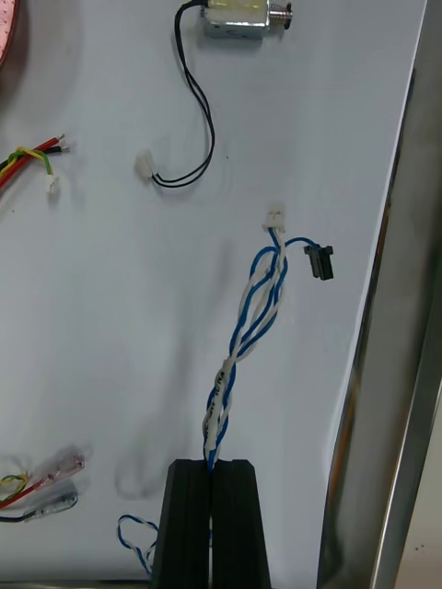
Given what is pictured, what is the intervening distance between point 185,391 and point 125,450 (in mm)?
38

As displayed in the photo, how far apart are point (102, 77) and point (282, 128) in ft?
0.212

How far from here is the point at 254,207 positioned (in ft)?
0.452

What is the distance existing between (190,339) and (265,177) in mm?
70

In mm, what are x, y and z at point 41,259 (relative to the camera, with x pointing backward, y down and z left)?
(-135, -13, 64)

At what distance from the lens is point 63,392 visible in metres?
0.149

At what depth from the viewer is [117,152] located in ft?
0.422

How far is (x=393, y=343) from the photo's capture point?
150 millimetres

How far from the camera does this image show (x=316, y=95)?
130 mm

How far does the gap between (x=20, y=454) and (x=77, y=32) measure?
6.44 inches

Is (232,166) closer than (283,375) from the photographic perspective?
Yes

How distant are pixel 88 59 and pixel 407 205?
12.3 centimetres

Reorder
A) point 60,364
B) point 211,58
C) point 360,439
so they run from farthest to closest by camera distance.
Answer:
point 360,439
point 60,364
point 211,58

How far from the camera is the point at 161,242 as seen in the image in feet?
0.452

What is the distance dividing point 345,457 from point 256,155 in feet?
0.461

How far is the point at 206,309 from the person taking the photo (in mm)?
146

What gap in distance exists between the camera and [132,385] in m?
0.151

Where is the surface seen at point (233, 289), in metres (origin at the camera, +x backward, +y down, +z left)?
(-0.145, -0.002, -0.008)

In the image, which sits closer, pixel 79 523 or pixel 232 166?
pixel 232 166

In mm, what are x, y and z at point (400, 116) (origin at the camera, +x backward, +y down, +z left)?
(-134, -67, -70)

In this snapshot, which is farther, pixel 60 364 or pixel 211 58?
pixel 60 364

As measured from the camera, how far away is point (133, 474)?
16.1cm

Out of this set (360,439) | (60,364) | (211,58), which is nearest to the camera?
(211,58)
